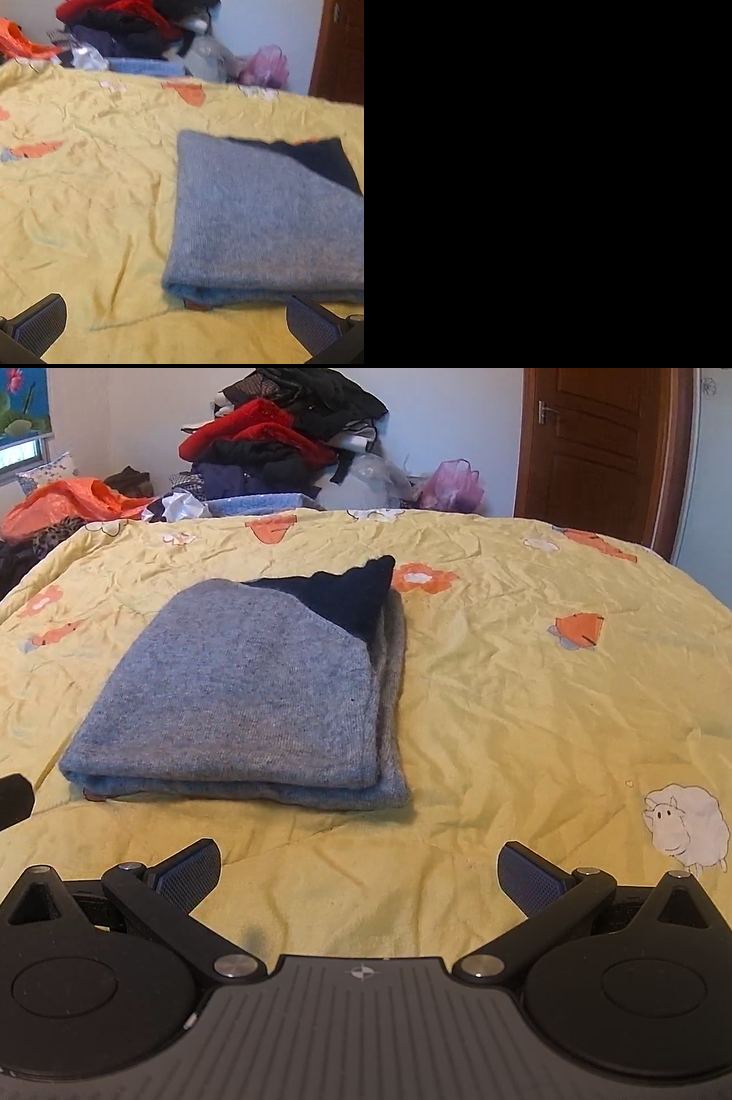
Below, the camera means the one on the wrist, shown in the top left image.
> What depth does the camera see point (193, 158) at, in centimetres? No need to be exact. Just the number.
33
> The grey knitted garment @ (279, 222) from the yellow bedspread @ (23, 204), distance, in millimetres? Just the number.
236
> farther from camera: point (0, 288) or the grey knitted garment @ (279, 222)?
grey knitted garment @ (279, 222)
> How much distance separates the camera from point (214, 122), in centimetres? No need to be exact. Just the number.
57
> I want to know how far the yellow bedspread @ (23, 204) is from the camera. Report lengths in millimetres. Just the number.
305
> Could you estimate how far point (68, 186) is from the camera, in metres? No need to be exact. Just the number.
0.34
